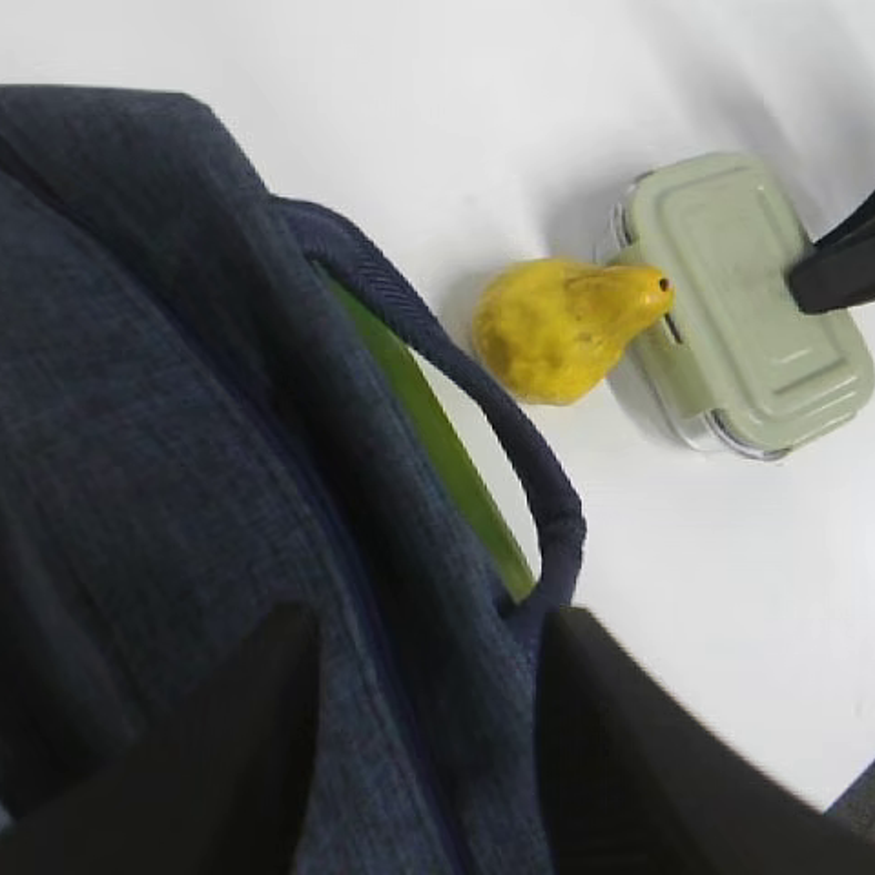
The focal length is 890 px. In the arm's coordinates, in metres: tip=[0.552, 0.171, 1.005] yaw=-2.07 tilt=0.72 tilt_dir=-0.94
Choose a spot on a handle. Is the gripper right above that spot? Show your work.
Handle: at (327, 236)
Spot straight below the gripper: (195, 652)
Error right in the picture ≈ 0.004 m
Error up in the picture ≈ 0.098 m
Picture right, in the arm's axes = (cos(yaw), sin(yaw)) = (cos(-2.07), sin(-2.07)) = (-0.479, -0.878)
Picture up, in the arm's axes = (-sin(yaw), cos(yaw)) = (0.878, -0.479)
Move = error right × picture right + error up × picture up = 0.004 × (-0.479, -0.878) + 0.098 × (0.878, -0.479) = (0.084, -0.050) m
Goal = tip + move = (0.552, 0.171) + (0.084, -0.050) = (0.636, 0.121) m
Distance to move = √(0.084² + (-0.050)²) = 0.098 m
Lined up (within 0.02 m)? 0.098 ≥ 0.02, so no
